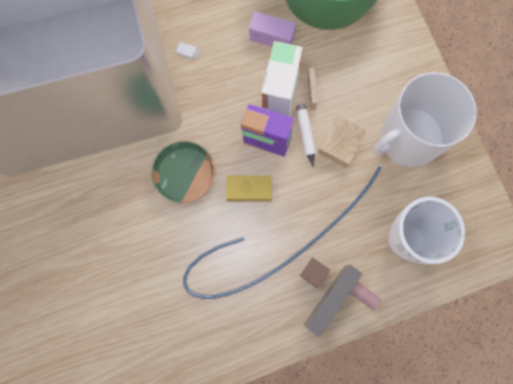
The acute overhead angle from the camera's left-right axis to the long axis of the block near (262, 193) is 1 deg.
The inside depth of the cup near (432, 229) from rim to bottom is 0.119 m.
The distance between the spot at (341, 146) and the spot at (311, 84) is 0.103 m.
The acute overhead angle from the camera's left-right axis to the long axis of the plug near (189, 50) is 19 deg.
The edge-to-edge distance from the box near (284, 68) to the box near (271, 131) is 0.013 m.
